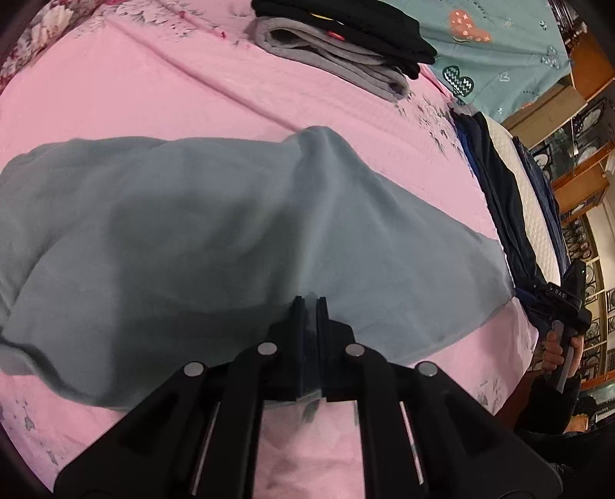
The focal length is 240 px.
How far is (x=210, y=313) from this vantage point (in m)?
0.108

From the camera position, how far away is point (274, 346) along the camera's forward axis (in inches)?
3.19

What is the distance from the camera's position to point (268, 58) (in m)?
0.216

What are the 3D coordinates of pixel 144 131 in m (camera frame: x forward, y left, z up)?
(0.127, 0.118, 0.082)

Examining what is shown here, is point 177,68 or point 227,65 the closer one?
point 177,68

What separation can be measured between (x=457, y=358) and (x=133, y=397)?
0.849ft

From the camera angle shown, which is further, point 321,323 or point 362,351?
point 321,323

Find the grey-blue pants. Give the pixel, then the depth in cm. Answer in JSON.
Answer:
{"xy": [200, 238], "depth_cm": 12.2}

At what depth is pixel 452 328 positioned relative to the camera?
18.8cm

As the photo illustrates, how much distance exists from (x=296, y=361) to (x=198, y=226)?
3.55 inches

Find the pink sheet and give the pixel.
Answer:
[115, 88]

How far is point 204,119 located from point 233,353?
16.5cm

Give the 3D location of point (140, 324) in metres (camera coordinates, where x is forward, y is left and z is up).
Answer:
(0.091, 0.082, -0.040)

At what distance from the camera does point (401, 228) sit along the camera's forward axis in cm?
18.8

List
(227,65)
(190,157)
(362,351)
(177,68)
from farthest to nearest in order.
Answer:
1. (227,65)
2. (177,68)
3. (190,157)
4. (362,351)

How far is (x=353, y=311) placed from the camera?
0.468 feet

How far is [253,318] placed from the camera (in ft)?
0.381

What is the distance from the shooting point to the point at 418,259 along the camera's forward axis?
18.9 cm

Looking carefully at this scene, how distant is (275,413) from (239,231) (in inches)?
4.00
